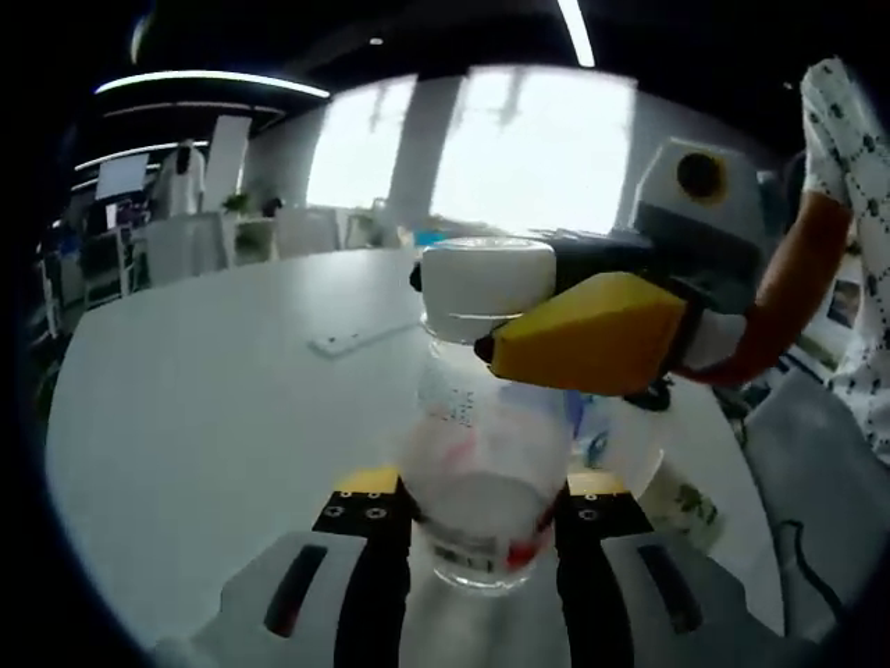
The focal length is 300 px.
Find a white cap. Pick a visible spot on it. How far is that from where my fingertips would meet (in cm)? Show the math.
Where the fingertips would meet: at (467, 456), depth ≈ 12.4 cm
White cap: at (477, 279), depth ≈ 6.4 cm
Forward = object depth - fingertip depth = 6.4 - 12.4 = -6.0 cm
Right of the fingertips ≈ 0.4 cm
Down from the fingertips ≈ -6.4 cm
Total distance = √(forward² + right² + down²) = √((-6.0)² + 0.4² + (-6.4)²) = 8.8 cm
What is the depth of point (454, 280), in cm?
6.6
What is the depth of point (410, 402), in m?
0.293
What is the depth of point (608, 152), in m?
1.943
